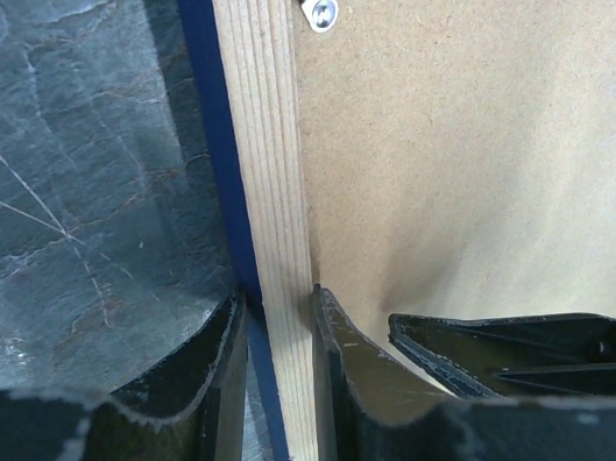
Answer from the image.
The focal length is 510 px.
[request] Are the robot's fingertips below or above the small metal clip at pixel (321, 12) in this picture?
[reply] below
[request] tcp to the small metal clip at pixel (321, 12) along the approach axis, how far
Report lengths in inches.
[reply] 0.9
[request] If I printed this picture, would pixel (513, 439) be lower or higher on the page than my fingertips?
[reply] lower
